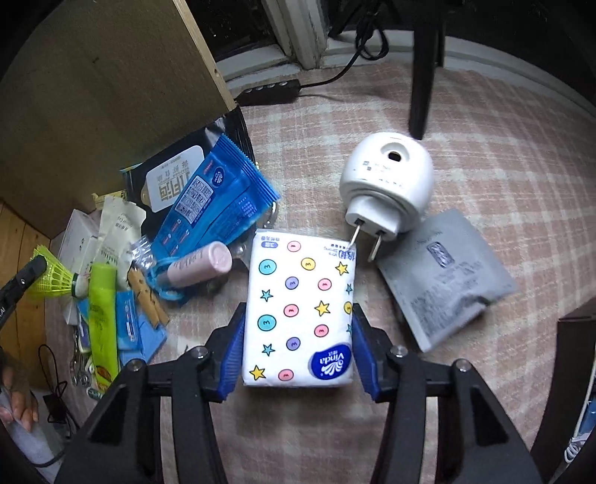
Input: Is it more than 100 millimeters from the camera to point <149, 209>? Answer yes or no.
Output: yes
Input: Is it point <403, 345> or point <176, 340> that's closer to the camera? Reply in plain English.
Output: Point <403, 345>, I think.
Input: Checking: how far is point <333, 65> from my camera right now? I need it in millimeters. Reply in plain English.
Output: It's roughly 214 millimeters from the lens.
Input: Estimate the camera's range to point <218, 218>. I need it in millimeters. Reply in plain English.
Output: 156 millimeters.
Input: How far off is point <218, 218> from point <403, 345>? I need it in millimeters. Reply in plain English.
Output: Straight line: 154 millimeters.
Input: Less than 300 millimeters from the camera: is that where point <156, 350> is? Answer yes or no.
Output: yes
